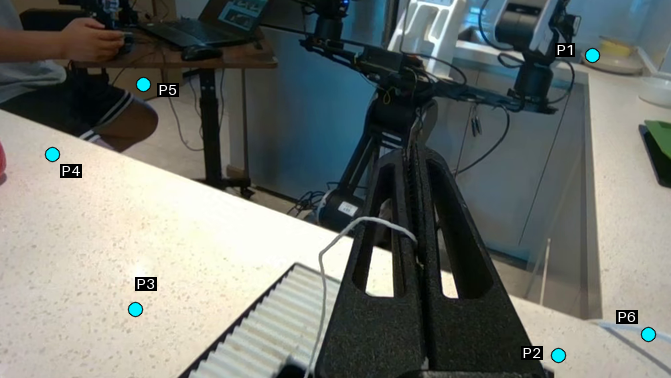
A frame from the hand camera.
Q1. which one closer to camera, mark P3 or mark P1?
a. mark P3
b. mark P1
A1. a.

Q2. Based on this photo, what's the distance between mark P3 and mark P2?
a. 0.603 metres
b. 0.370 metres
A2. b.

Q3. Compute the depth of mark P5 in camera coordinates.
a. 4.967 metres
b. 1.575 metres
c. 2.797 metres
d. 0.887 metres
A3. c.

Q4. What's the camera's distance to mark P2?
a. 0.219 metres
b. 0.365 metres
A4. b.

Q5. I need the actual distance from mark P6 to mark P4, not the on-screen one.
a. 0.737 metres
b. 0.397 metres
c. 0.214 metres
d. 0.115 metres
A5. a.

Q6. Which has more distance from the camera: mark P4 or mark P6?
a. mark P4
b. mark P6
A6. a.

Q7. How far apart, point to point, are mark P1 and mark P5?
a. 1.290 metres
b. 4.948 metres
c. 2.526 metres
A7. c.

